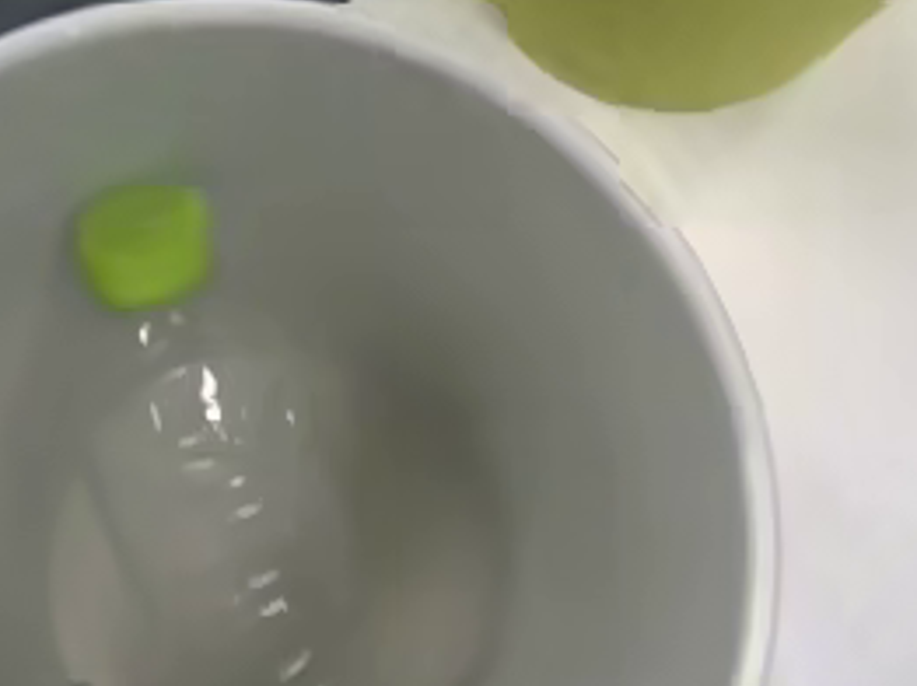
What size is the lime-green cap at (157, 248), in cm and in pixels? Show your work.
Physical size: about 3.1 cm
Opposite edges: (78, 248), (211, 248)
Size in pixels = 211 - 78 = 133 px
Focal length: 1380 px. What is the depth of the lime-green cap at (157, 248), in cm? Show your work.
Distance = focal length * physical size / size in pixels = 1380 * 3.1 / 133 = 32.2 cm
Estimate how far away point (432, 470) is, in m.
0.476
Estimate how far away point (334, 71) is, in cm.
28.0
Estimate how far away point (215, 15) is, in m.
0.268
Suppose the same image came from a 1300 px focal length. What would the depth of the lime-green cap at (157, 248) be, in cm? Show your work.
Distance = focal length * physical size / size in pixels = 1300 * 3.1 / 133 = 30.3 cm
